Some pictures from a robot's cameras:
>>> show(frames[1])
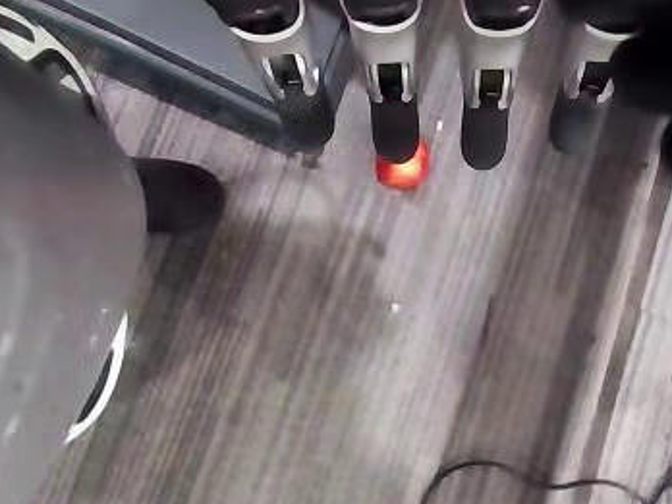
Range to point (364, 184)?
about 66.9 centimeters
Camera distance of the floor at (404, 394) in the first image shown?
about 67.0 centimeters
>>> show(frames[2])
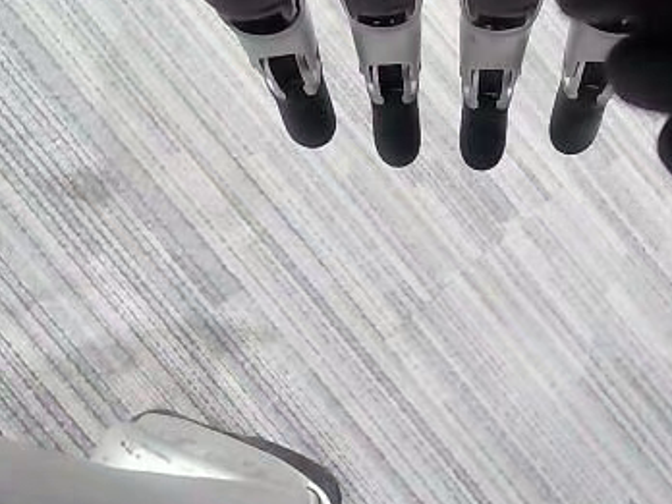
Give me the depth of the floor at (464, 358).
about 60.3 centimeters
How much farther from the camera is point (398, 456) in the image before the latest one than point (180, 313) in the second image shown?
9.3 centimeters
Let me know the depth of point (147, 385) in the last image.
about 54.7 centimeters
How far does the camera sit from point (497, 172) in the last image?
about 69.6 centimeters
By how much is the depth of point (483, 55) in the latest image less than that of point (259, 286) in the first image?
50.2 centimeters
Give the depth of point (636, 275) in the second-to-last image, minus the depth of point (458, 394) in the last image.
15.8 centimeters
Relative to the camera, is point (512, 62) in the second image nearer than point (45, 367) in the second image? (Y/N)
Y
